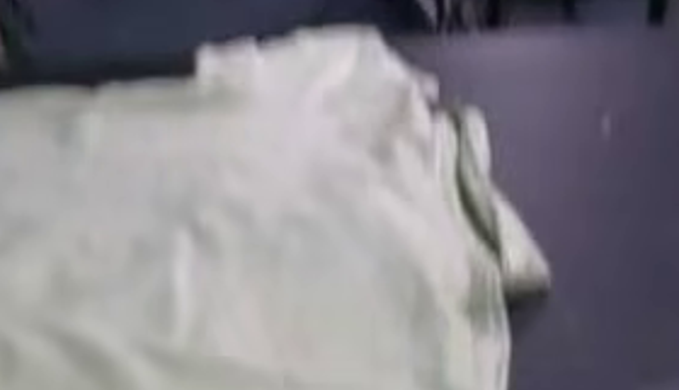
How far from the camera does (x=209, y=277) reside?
1.390ft

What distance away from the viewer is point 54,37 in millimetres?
3693

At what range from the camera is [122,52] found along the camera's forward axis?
3439 mm

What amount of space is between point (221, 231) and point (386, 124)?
0.524 feet

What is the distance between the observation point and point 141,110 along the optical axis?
63.6 cm

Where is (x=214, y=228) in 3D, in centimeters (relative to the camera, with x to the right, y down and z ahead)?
(-7.2, 2.0, 46.5)

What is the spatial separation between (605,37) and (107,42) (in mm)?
3155

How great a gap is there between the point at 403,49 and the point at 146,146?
254mm

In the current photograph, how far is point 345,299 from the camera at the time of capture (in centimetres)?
39.8

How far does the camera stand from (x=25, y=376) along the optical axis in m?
0.363

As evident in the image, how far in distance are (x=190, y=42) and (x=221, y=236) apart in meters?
3.125

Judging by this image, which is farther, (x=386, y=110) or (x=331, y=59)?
(x=331, y=59)

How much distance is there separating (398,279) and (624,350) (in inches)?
4.53

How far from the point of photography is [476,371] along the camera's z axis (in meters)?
0.342

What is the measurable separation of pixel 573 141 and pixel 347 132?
0.154m

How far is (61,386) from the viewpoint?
35.5 cm

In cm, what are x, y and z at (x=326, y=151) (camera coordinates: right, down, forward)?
(-0.8, -2.8, 53.9)

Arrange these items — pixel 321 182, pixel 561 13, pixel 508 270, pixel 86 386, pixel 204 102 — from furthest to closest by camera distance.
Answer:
pixel 561 13 > pixel 204 102 > pixel 321 182 > pixel 508 270 > pixel 86 386

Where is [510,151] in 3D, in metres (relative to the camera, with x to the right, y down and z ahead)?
(0.113, -0.028, 0.529)

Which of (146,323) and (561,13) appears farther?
(561,13)

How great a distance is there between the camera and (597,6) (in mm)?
3376

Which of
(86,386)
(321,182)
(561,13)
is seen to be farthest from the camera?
(561,13)

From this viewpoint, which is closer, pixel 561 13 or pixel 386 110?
pixel 386 110
